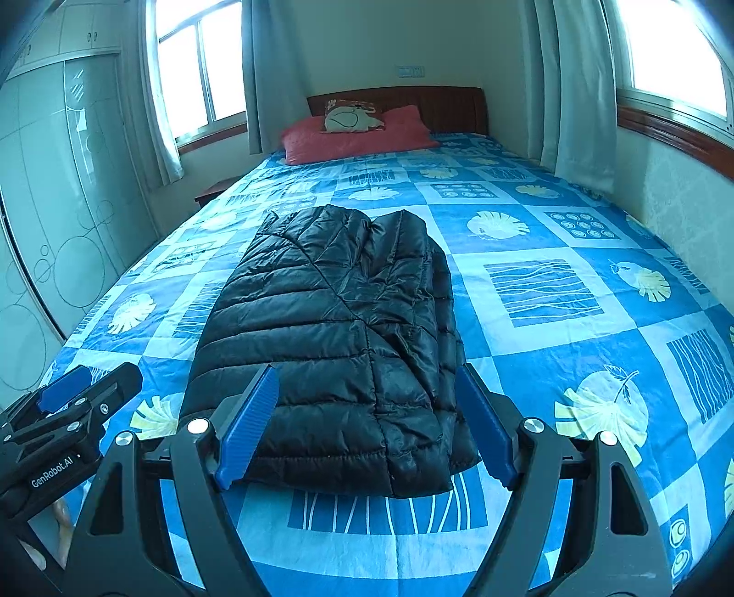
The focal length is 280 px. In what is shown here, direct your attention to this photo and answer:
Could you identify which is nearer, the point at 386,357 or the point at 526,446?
the point at 526,446

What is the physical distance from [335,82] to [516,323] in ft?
6.123

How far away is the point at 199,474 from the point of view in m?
0.053

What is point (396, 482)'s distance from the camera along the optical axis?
0.140 meters

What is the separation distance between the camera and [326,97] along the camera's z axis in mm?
1478

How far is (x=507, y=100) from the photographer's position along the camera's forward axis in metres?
1.134

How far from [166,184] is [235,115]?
30.75 inches

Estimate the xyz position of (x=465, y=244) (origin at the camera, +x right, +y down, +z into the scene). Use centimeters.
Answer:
(17.8, -9.4, 48.9)

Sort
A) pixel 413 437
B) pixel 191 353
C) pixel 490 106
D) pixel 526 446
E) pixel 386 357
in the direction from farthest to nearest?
pixel 490 106 → pixel 191 353 → pixel 386 357 → pixel 413 437 → pixel 526 446

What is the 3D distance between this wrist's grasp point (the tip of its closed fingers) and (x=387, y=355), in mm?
48

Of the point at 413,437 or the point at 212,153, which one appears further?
the point at 212,153

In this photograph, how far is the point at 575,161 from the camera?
57.6 centimetres

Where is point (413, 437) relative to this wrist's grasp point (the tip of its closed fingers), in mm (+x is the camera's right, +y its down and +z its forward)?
(25, 46, 19)

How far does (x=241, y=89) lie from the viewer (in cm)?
154.3

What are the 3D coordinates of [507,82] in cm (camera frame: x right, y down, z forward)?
(74.3, -113.8, 104.2)

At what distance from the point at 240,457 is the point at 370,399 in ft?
0.315

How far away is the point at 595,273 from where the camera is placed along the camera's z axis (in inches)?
14.44

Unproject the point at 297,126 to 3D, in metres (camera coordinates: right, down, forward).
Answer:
(-0.430, -1.028, 1.448)

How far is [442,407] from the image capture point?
0.602 ft

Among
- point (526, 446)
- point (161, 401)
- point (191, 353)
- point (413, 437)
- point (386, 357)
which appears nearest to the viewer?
point (526, 446)

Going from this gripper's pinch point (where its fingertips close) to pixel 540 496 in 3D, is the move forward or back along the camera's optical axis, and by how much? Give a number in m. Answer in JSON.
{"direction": "back", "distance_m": 0.083}

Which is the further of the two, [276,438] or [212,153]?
[212,153]

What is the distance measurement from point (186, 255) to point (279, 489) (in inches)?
24.46

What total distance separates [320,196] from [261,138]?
3.957 feet

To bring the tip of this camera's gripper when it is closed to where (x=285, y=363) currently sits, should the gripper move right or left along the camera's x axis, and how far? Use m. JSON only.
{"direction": "left", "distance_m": 0.055}

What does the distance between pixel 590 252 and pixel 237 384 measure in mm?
596

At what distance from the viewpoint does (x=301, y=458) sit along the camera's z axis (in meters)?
0.146
